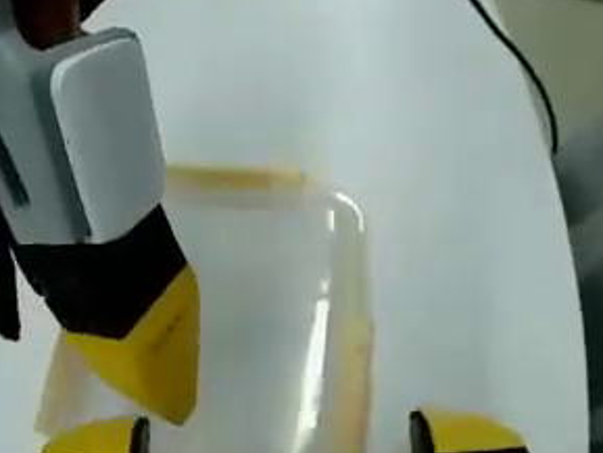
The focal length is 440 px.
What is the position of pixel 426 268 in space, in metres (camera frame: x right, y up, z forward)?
(0.066, -0.022, 0.228)

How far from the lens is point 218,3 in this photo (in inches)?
14.51

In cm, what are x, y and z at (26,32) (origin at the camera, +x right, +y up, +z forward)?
(-3.9, 2.8, 5.0)

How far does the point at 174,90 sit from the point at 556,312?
0.971ft

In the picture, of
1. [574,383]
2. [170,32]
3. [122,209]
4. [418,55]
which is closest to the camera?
[122,209]

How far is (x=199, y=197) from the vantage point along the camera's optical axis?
26.4 centimetres

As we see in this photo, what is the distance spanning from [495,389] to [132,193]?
0.197 meters

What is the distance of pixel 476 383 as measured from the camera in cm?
19.6

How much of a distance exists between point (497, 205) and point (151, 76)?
0.273m

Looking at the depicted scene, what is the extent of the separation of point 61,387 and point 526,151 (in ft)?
1.036

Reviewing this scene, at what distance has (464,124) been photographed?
0.271 m

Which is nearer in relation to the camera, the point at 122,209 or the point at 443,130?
the point at 122,209

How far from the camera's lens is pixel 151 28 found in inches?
14.26

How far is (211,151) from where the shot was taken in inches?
11.06

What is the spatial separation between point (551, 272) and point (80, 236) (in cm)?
23.4

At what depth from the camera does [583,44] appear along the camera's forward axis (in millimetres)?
1433

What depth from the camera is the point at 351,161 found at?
0.266 meters

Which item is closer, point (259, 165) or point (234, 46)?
point (259, 165)

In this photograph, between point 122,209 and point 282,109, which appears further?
point 282,109

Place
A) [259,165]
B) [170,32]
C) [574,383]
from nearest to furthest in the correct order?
[574,383], [259,165], [170,32]

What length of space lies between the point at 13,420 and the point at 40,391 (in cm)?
2.8

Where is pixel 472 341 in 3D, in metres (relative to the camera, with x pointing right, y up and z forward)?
(0.086, -0.058, 0.207)

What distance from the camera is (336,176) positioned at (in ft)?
0.858
